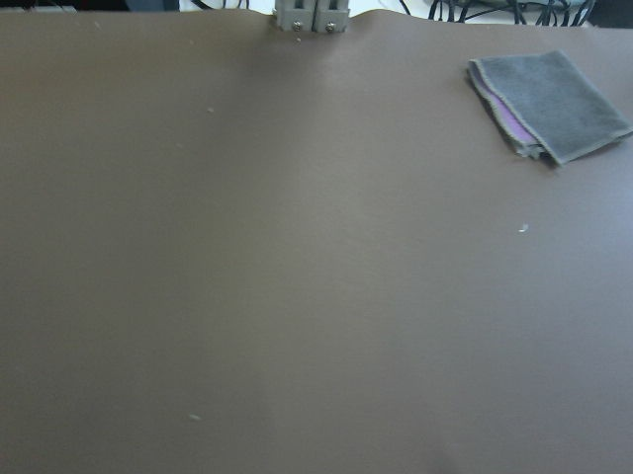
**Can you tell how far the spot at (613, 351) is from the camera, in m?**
0.319 meters

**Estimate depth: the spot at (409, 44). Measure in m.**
0.468 meters

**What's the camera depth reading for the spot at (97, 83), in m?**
0.377 meters

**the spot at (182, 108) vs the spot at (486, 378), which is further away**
the spot at (182, 108)

